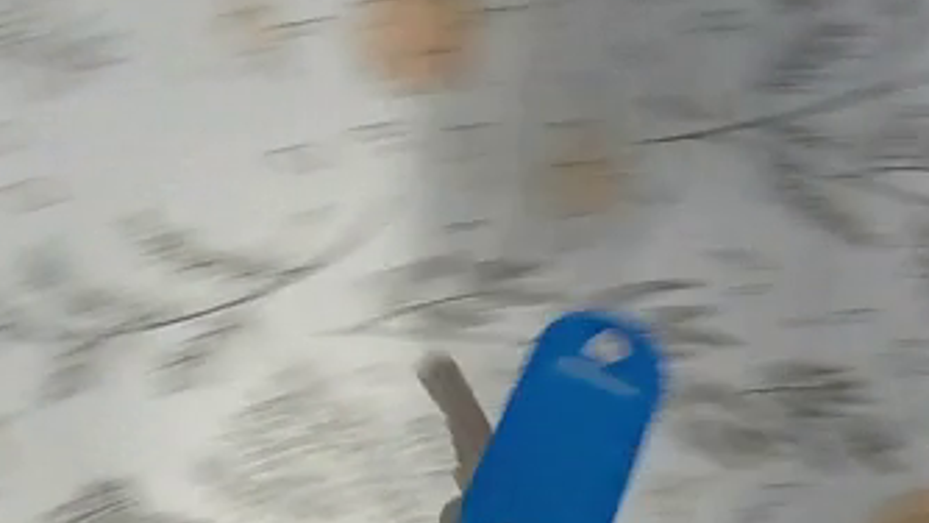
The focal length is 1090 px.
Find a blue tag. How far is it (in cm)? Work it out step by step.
Position in the image: (557, 463)
Edge pixels: (500, 418), (633, 467)
Apparent size = √((633 - 500)² + (467 - 418)²) = 142 px
Physical size ≈ 2.1 cm
Distance from the camera = focal length · physical size / apparent size = 1090 · 2.1 / 142 = 16.1 cm
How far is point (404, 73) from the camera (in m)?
0.192
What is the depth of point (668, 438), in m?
0.218
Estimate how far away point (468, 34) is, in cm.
18.8
